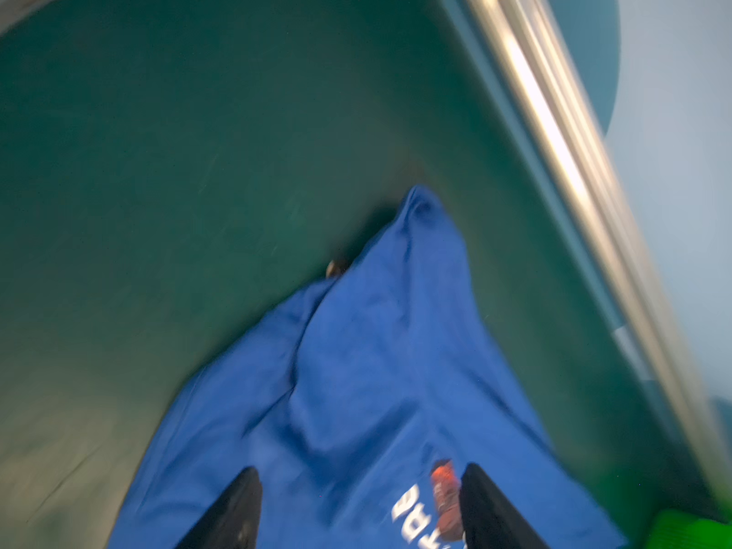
depth from camera for the blue t-shirt located at [378, 380]
a) 28.6 centimetres b) 221.0 centimetres c) 56.6 centimetres d) 111.8 centimetres
Answer: a
Which of the surface at [172, 98] and the surface at [583, 369] is at the front, depth-wise?
a) the surface at [583, 369] b) the surface at [172, 98]
Answer: b
How far away does the surface at [129, 332] sit from the point where this was shot?
a) 11.3 centimetres b) 20.4 centimetres c) 6.3 centimetres d) 3.5 centimetres
Answer: b
The blue t-shirt located at [378, 380] and the surface at [339, 260]: distance?
a) 49.9 centimetres b) 11.1 centimetres c) 105.8 centimetres d) 23.6 centimetres
Answer: b
Is the surface at [226, 115] in front of the surface at [670, 462], as seen from the camera?
a) No b) Yes
Answer: b
The surface at [339, 260] — depth?
a) 57.9 centimetres b) 27.0 centimetres
Answer: b
